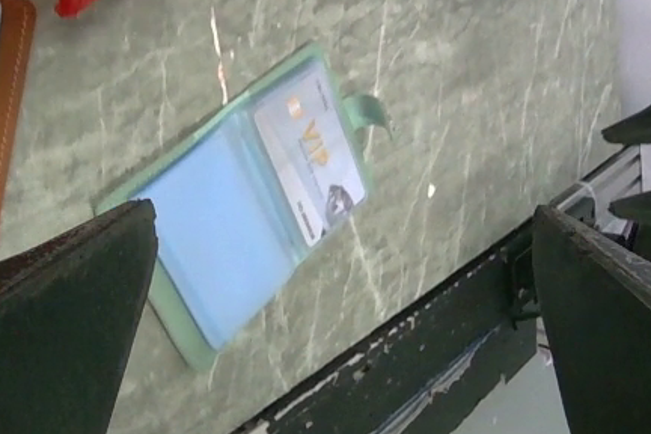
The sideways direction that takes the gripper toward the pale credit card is left.
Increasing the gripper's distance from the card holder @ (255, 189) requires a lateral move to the right.
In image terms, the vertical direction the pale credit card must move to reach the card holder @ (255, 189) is down.
